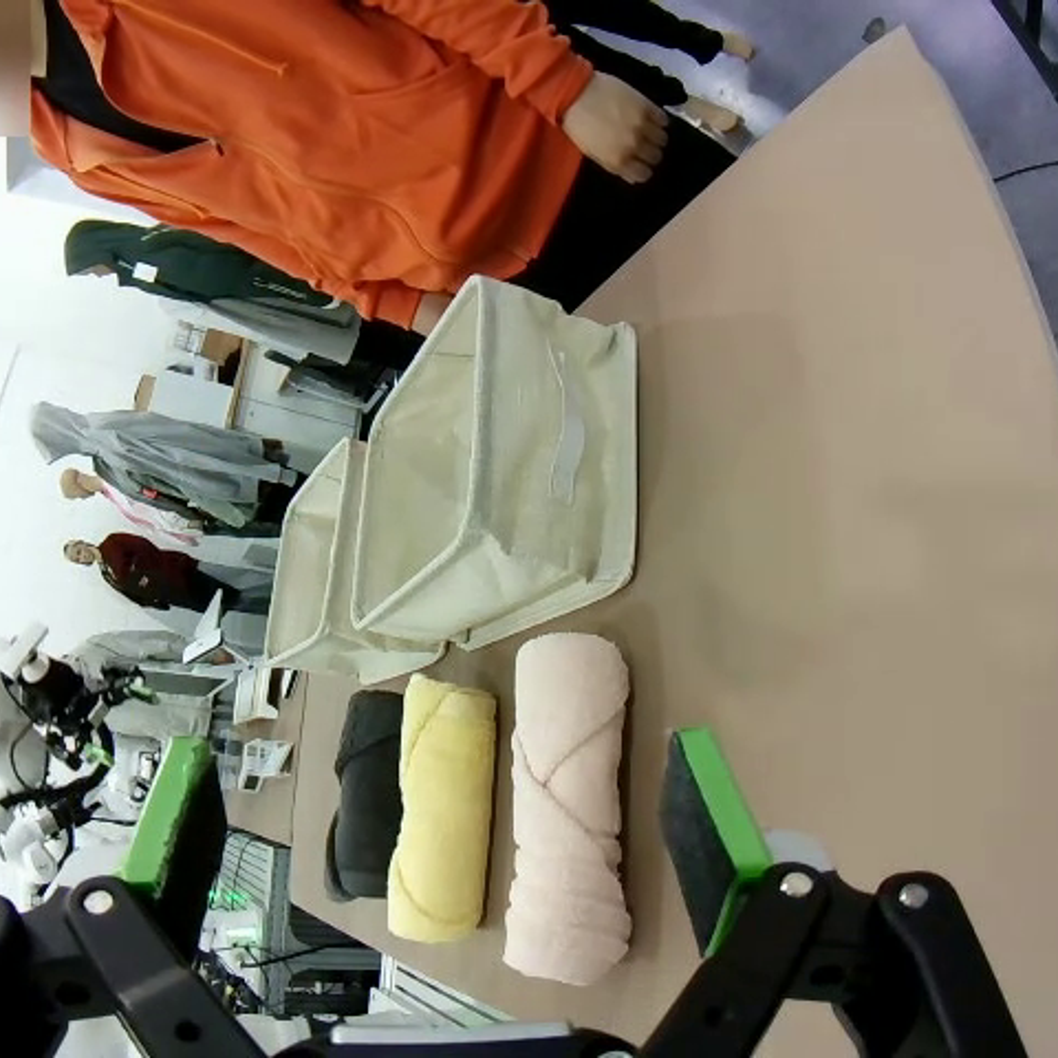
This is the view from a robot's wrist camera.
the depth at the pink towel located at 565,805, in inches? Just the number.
18.1
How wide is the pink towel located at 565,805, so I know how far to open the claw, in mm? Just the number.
68
